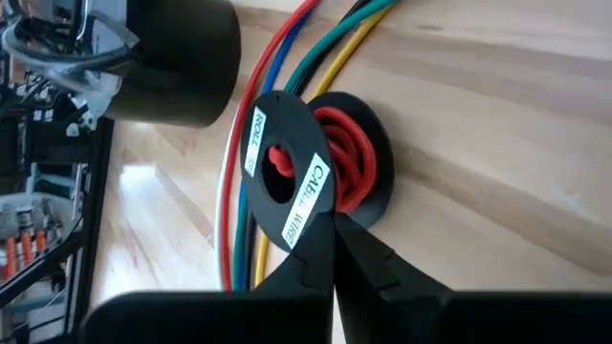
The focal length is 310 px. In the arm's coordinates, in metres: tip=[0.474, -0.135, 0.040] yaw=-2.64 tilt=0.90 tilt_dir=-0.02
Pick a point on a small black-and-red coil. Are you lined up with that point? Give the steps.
Small black-and-red coil: pixel (325, 163)
Where the gripper would land, going straight down: (392, 214)
Gap right in the picture ≈ 0.002 m
Gap up in the picture ≈ 0.020 m
Picture right, in the arm's axes = (cos(yaw), sin(yaw)) = (cos(-2.64), sin(-2.64)) = (-0.877, -0.481)
Picture up, in the arm's axes = (-sin(yaw), cos(yaw)) = (0.481, -0.877)
Move = gap right × picture right + gap up × picture up = 0.002 × (-0.877, -0.481) + 0.020 × (0.481, -0.877) = (0.008, -0.019) m
Target = tip + move = (0.474, -0.135) + (0.008, -0.019) = (0.482, -0.154) m
Distance to move = √(0.008² + (-0.019)²) = 0.021 m
Lined up (within 0.02 m)? 0.021 ≥ 0.02, so no
